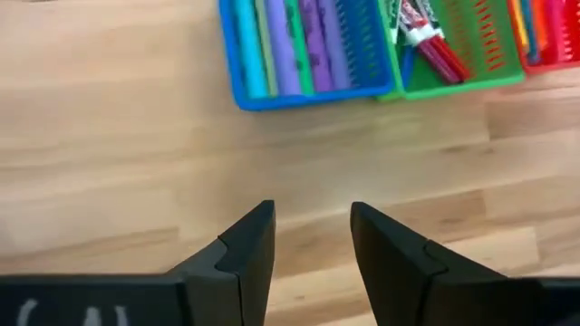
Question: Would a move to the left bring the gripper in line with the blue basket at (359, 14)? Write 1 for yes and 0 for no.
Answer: 0

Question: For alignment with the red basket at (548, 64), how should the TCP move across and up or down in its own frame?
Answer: 24.2 centimeters right / 5.1 centimeters up

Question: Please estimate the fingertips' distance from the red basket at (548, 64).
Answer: About 32.3 centimeters

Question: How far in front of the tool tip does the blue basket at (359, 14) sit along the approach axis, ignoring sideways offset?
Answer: About 15.9 centimeters

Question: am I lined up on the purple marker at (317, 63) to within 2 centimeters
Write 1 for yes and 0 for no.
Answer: 0

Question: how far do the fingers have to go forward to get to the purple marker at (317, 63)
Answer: About 15.7 centimeters

